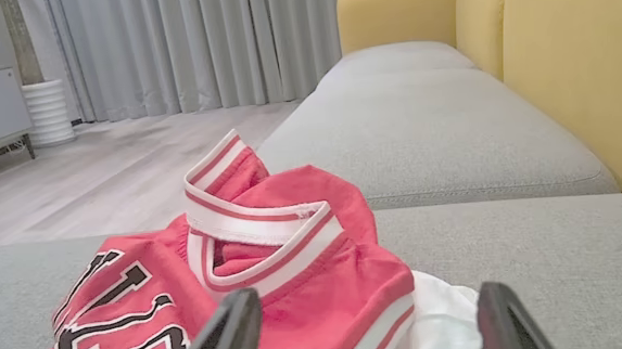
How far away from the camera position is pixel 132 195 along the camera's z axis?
217.6 cm

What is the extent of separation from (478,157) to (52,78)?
376.5 cm

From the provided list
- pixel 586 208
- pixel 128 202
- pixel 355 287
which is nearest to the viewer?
pixel 355 287

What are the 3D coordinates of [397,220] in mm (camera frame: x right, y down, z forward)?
(77, 41, 469)

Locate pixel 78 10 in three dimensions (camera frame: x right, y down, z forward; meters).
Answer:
(-1.605, -1.122, 4.096)

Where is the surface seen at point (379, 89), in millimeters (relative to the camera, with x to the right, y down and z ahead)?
(168, -203, 1339)

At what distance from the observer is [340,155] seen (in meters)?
0.787

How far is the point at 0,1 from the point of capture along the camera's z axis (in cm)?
339.4

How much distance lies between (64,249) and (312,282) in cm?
36.1

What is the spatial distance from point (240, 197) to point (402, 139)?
52.7 cm

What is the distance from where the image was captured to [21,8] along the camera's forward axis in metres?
3.491

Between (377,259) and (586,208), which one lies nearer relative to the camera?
(377,259)

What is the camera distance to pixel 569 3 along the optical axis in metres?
0.959

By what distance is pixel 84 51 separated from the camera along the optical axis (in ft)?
13.686

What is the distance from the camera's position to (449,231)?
0.420 m

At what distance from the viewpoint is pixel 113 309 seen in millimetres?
275

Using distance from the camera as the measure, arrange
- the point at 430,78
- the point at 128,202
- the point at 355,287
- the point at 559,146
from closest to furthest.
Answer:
1. the point at 355,287
2. the point at 559,146
3. the point at 430,78
4. the point at 128,202

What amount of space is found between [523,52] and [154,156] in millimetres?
1974

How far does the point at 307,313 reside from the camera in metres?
0.256

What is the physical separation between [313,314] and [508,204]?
29.7 centimetres

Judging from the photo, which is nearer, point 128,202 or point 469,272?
point 469,272

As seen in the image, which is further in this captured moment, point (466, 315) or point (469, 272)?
point (469, 272)

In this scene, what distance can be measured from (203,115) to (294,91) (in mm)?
667
